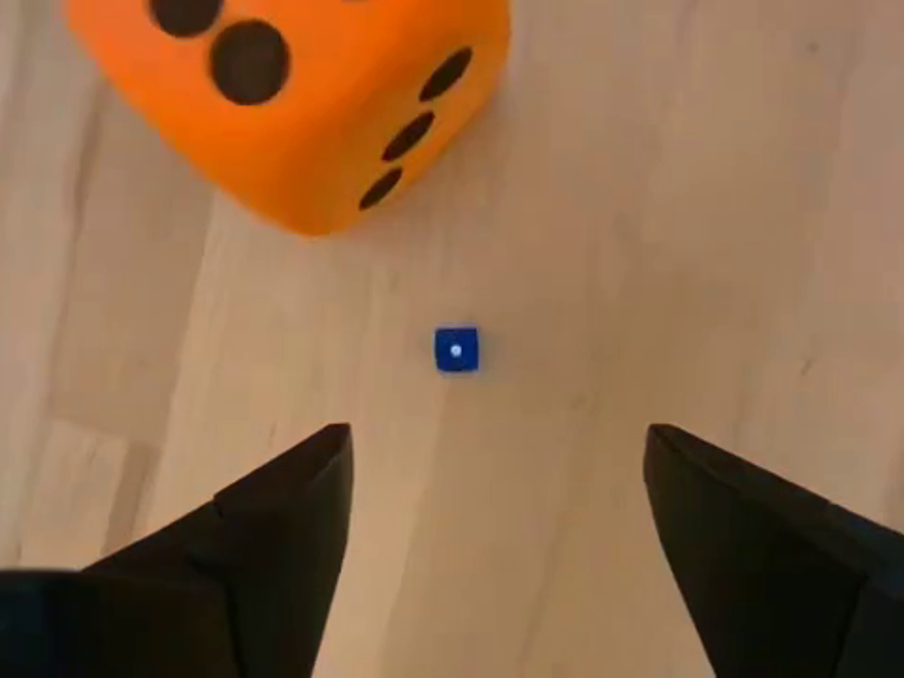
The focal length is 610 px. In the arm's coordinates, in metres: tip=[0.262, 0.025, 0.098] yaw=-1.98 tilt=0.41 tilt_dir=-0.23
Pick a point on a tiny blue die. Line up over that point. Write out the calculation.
Tiny blue die: at (456, 353)
Where the gripper would land: (490, 417)
Offset right in the image: about -0.011 m
Offset up in the image: about 0.023 m
Image right, in the arm's axes = (cos(yaw), sin(yaw)) = (cos(-1.98), sin(-1.98)) = (-0.398, -0.917)
Image up, in the arm's axes = (-sin(yaw), cos(yaw)) = (0.917, -0.398)
Move = offset right * image right + offset up * image up = -0.011 * (-0.398, -0.917) + 0.023 * (0.917, -0.398) = (0.025, 0.001) m
Goal = tip + move = (0.262, 0.025) + (0.025, 0.001) = (0.287, 0.026) m
Distance to move = sqrt(0.025^2 + 0.001^2) = 0.025 m
Lined up before the move (within 0.02 m)? 0.025 >= 0.02, so no
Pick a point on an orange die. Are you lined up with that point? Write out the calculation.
Orange die: at (300, 95)
Where the gripper would land: (490, 417)
Offset right in the image: about -0.039 m
Offset up in the image: about 0.072 m
Image right, in the arm's axes = (cos(yaw), sin(yaw)) = (cos(-1.98), sin(-1.98)) = (-0.398, -0.917)
Image up, in the arm's axes = (-sin(yaw), cos(yaw)) = (0.917, -0.398)
Move = offset right * image right + offset up * image up = -0.039 * (-0.398, -0.917) + 0.072 * (0.917, -0.398) = (0.082, 0.007) m
Goal = tip + move = (0.262, 0.025) + (0.082, 0.007) = (0.344, 0.032) m
Distance to move = sqrt(0.082^2 + 0.007^2) = 0.082 m
Lined up (within 0.02 m)? 0.082 >= 0.02, so no
